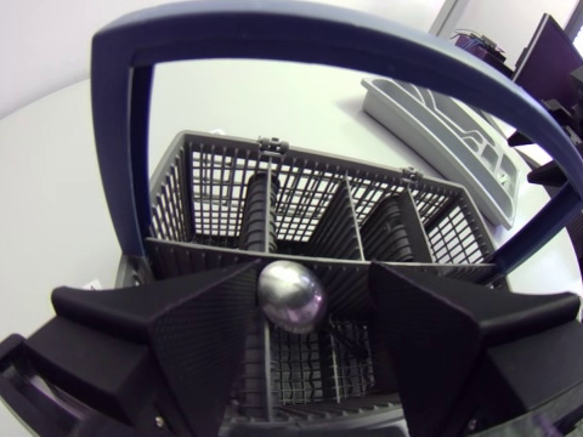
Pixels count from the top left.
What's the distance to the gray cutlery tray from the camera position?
46.1 cm.
